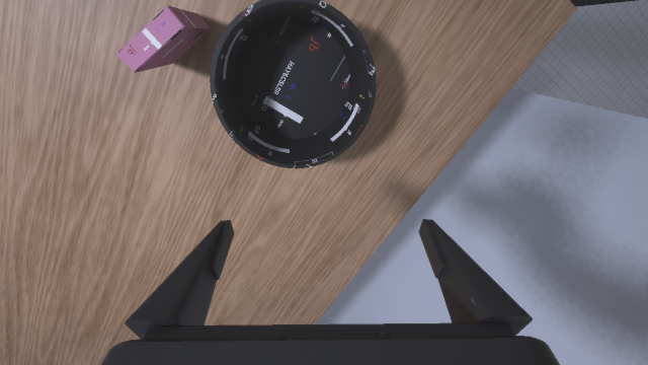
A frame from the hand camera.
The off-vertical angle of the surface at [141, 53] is 90°.
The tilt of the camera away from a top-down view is 30°.
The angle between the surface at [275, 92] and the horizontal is 0°.
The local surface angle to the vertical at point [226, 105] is 4°.
